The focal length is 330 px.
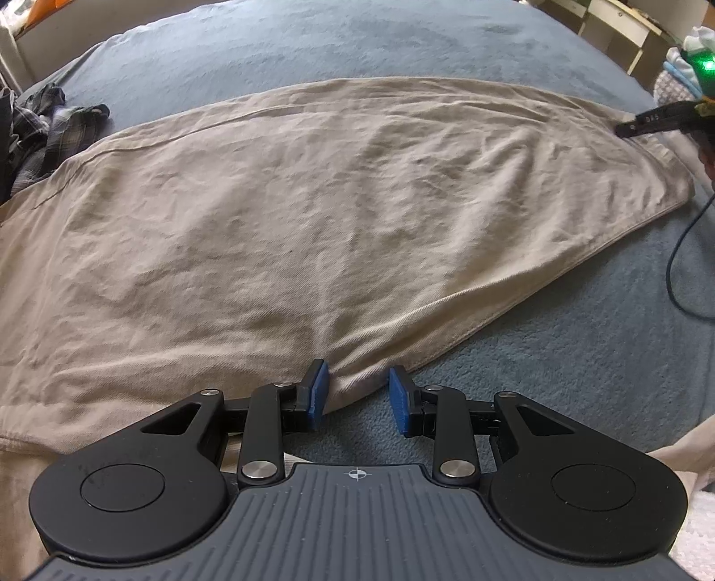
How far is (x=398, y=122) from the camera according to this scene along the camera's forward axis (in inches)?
9.35

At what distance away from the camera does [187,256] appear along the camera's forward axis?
6.94 inches

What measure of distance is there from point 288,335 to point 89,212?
7.58 inches

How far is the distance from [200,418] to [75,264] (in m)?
0.183

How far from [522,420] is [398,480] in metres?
0.043

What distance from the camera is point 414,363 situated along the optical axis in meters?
0.165

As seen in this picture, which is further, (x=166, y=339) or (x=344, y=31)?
(x=344, y=31)

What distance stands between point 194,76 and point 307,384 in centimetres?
34.9

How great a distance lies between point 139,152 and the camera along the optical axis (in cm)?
21.6

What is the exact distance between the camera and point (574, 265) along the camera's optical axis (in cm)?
19.5

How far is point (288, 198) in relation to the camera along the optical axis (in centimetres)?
19.9

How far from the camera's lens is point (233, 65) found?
0.915 ft

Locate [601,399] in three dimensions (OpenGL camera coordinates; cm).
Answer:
(15.1, -6.2, -16.3)

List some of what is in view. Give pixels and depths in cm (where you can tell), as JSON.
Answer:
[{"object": "wide beige cotton garment", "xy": [313, 215], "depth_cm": 19.4}, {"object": "blue-grey fleece bedcover", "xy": [581, 358], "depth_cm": 17.4}, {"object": "rumpled dark plaid garment", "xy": [40, 125]}]

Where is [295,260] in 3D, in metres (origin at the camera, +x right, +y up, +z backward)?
(-0.034, 0.022, -0.181)

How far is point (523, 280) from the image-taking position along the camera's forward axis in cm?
18.2

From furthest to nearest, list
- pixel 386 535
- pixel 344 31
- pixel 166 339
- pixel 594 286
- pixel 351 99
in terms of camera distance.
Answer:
pixel 344 31 → pixel 351 99 → pixel 594 286 → pixel 166 339 → pixel 386 535

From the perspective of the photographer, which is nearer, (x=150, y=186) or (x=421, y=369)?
(x=421, y=369)
